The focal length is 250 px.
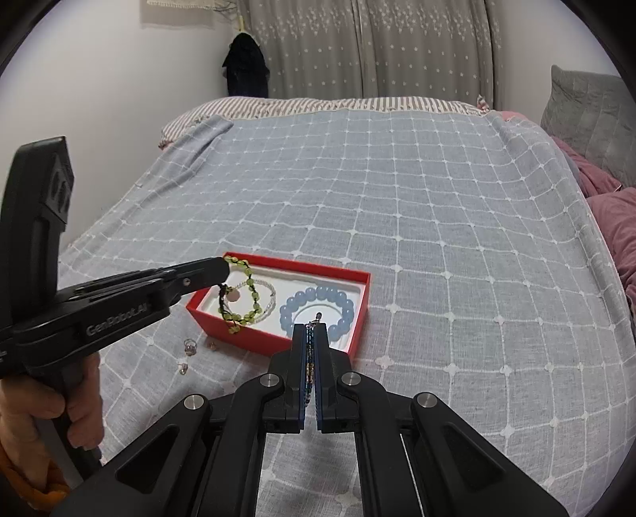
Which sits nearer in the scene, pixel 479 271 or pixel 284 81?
pixel 479 271

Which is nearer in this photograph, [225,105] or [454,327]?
[454,327]

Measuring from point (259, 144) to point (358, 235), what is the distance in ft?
2.017

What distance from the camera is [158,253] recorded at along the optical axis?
426mm

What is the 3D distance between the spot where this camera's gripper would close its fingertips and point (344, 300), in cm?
11.9

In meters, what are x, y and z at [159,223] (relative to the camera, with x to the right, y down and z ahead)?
(-0.378, -0.115, 0.520)

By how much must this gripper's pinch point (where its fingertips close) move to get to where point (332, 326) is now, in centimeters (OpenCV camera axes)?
(1.9, 1.7, 9.6)

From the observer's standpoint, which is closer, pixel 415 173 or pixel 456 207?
pixel 456 207

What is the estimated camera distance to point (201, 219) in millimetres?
498

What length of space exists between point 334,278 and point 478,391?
0.661 feet

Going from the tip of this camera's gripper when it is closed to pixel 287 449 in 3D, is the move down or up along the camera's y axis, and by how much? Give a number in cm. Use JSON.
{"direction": "down", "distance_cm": 12.4}

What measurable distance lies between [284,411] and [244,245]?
0.363 metres

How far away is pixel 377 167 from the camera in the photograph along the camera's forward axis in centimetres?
58.8

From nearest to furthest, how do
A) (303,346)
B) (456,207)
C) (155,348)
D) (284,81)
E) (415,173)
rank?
(303,346), (155,348), (456,207), (415,173), (284,81)

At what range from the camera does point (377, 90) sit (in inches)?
66.48

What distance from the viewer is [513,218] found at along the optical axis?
1.252ft

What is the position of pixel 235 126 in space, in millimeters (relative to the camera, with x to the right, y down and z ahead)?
(-309, -586, 849)

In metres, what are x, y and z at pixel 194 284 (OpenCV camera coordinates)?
(-0.071, 0.009, 0.139)

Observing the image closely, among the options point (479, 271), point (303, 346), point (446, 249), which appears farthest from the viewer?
point (446, 249)

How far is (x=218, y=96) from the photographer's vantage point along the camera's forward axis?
5.791ft

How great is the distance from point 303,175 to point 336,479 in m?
0.614

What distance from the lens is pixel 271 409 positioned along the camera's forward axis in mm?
67

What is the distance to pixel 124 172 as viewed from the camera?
1.116 m

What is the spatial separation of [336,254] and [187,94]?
6.651 feet

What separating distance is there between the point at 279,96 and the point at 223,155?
1793 mm

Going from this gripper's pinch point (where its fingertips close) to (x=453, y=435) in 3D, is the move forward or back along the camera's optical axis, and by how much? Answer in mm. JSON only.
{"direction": "back", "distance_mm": 82}

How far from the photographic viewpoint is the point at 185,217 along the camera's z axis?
521 mm
